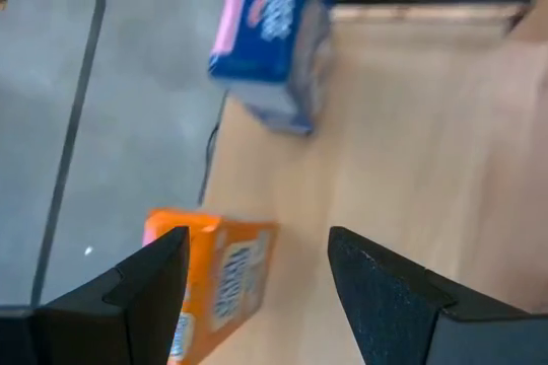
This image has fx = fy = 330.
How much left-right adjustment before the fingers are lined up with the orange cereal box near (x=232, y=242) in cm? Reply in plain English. 1.1 cm to the left to line up with the orange cereal box.
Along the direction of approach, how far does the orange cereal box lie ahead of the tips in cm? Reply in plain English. The orange cereal box is 5.6 cm ahead.
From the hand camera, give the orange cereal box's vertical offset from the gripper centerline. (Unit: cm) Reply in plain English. A correction of 3.2 cm down.
